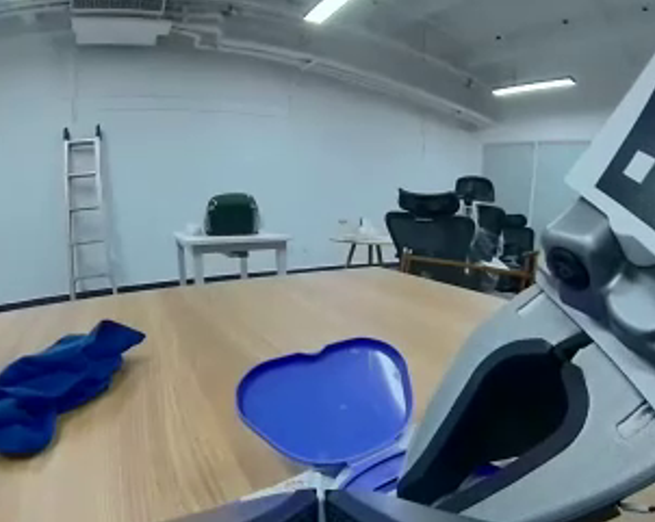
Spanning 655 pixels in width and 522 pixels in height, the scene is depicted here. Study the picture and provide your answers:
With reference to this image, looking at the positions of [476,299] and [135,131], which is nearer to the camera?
[476,299]

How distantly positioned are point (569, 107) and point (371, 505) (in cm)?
655.9

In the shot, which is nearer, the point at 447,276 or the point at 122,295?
the point at 122,295

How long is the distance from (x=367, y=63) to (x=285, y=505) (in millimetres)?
5104

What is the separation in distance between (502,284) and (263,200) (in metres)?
2.91

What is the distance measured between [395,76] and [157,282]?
13.870 feet

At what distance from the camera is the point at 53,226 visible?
2.85 meters

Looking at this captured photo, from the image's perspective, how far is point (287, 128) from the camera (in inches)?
161.40

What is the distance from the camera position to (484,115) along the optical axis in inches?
218.67

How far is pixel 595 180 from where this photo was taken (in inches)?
3.67

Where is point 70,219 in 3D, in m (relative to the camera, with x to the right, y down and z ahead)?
(-2.613, -0.531, 2.896)

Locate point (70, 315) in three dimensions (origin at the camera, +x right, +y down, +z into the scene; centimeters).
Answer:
(-42.0, 7.1, 44.7)

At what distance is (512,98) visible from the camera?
542.5 cm

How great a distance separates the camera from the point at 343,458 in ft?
0.46

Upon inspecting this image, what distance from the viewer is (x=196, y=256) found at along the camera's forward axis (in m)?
1.67

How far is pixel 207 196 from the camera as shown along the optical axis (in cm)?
368.0

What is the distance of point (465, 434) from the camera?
12.1 centimetres

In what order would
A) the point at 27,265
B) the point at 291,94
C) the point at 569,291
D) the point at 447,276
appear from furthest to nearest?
the point at 291,94
the point at 27,265
the point at 447,276
the point at 569,291

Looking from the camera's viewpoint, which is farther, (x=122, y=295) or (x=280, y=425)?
(x=122, y=295)

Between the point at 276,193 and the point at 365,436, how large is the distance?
4.10m

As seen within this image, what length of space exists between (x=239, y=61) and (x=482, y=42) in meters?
3.52

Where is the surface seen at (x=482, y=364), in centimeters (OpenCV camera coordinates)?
(6.6, 4.2, 12.6)

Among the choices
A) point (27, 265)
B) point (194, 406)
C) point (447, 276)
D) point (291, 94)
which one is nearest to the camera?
point (194, 406)
